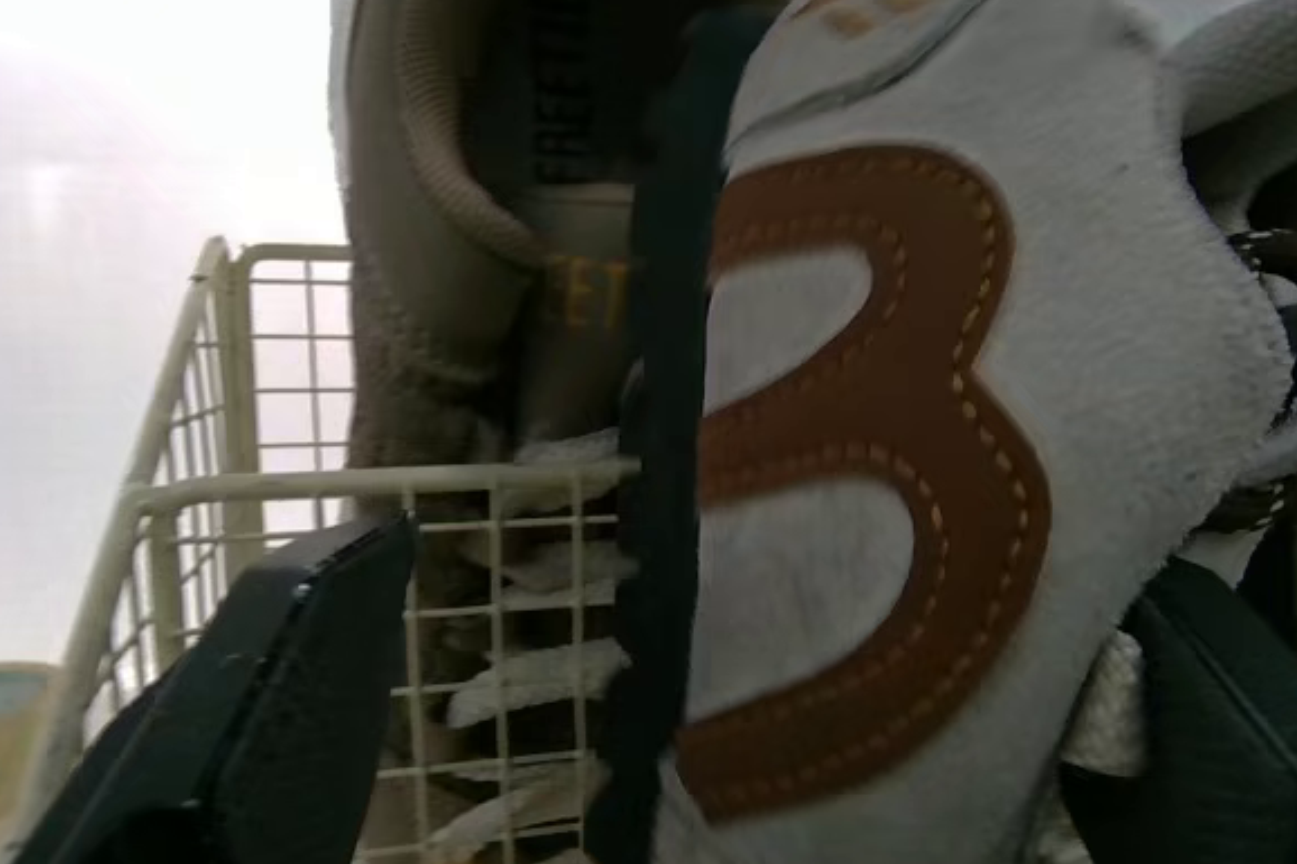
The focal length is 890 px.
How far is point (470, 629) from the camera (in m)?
0.153
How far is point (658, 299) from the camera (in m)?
0.113
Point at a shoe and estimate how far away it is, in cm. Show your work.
Pixel: (1004, 360)
Edge pixels: (701, 443), (1223, 495)
Size in the image = √((1223 − 701)² + (495 − 443)²) = 525 px
True size ≈ 4.9 cm
Depth = focal length × true size ÷ size in the image = 890 × 4.9 ÷ 525 = 8.3 cm
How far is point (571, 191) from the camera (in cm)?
13.6
